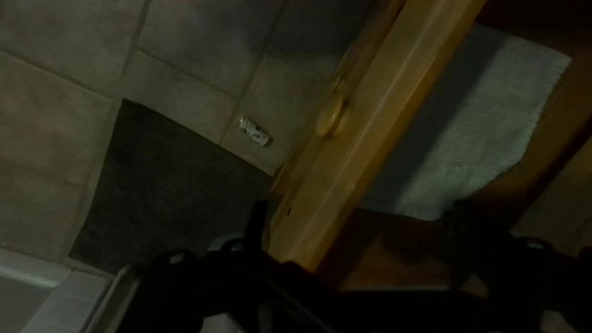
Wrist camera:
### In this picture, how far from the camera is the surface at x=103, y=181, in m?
1.061 m

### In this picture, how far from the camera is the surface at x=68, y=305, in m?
1.055 m

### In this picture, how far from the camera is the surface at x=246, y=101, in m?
1.005 m

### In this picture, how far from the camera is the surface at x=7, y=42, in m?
0.880 m

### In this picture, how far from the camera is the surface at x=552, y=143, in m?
0.418 m

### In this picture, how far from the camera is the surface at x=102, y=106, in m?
0.971 m

